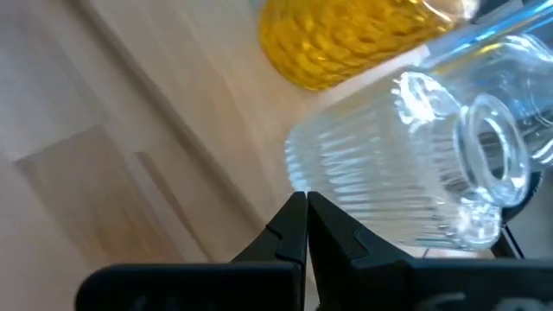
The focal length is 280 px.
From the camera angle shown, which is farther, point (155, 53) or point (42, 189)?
point (155, 53)

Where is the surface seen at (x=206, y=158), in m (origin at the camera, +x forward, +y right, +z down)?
(0.166, -0.045, 0.001)

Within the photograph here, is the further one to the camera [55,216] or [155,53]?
[155,53]

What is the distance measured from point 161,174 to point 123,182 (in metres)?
0.02

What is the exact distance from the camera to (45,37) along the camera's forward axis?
0.455 ft

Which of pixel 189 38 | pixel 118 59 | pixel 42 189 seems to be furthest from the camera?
pixel 189 38

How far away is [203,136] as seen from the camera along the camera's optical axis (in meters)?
0.17

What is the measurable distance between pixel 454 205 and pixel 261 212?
0.10 metres

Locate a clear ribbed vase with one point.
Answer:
(390,164)

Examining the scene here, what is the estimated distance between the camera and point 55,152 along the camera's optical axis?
131 mm

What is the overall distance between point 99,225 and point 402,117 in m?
0.15

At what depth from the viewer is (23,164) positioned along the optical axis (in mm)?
125

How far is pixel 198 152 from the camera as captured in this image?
0.16 metres

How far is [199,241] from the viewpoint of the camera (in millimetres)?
154

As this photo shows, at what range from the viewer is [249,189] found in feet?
0.57

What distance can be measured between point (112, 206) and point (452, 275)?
148 mm

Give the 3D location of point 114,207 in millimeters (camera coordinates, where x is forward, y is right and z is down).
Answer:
(138, -83, 25)

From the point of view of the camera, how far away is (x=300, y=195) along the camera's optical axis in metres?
0.10
